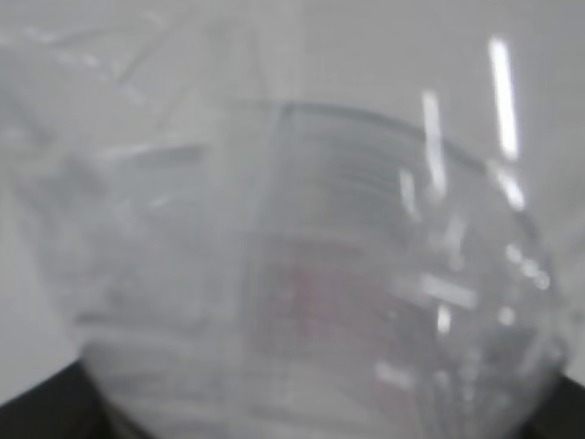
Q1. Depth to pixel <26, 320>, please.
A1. 0.431 m

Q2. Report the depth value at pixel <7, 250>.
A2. 0.445 m

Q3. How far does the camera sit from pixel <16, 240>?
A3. 0.447 m

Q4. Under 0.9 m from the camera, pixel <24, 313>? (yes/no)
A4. yes

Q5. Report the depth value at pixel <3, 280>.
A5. 0.439 m

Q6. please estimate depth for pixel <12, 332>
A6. 0.429 m

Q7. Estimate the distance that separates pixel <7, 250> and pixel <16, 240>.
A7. 0.011 m

